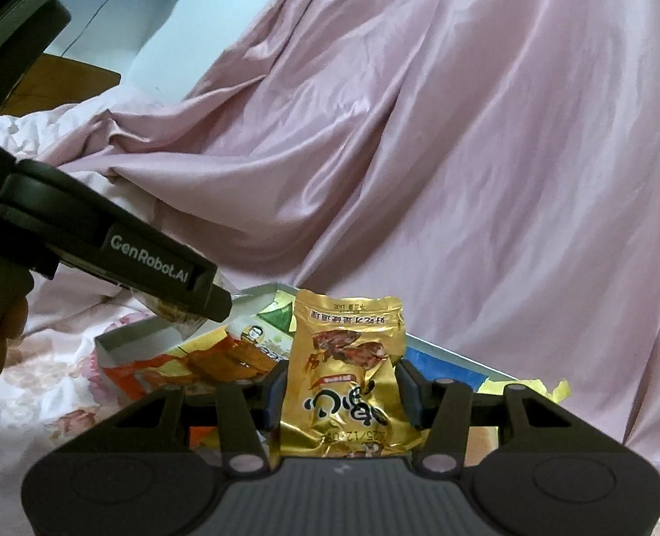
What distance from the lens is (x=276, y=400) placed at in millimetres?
100

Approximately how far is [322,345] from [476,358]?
14.33 inches

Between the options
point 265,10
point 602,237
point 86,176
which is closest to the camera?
point 86,176

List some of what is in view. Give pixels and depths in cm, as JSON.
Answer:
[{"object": "gold packet", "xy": [344, 371], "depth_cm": 12.6}, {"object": "box", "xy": [135, 333], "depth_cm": 22.3}]

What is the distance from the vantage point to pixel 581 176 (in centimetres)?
33.1

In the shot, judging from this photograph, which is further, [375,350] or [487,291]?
[487,291]

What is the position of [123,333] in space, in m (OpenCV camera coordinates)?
(-0.158, 0.047, 0.211)

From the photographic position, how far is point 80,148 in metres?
0.364

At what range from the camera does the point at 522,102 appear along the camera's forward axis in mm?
412

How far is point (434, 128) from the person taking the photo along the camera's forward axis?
0.396 m

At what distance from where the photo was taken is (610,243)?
1.053 ft

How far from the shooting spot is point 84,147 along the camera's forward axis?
1.220ft

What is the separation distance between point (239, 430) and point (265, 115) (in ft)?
1.563

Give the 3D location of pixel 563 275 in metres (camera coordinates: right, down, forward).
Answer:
(0.307, 0.005, 0.354)

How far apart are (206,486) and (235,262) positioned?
0.394 metres

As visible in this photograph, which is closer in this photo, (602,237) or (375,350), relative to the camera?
(375,350)

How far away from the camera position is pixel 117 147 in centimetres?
41.6

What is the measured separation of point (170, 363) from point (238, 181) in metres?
0.215
